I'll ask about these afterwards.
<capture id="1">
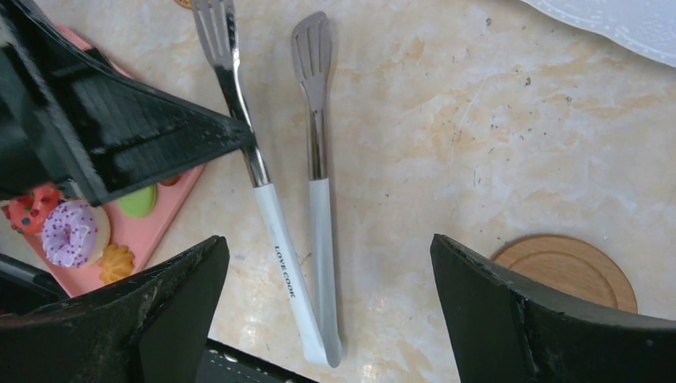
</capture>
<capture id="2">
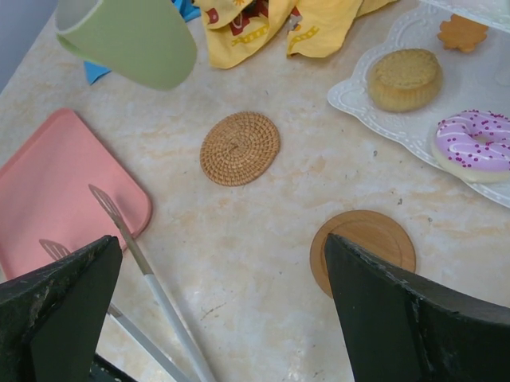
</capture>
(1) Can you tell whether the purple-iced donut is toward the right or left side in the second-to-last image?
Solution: left
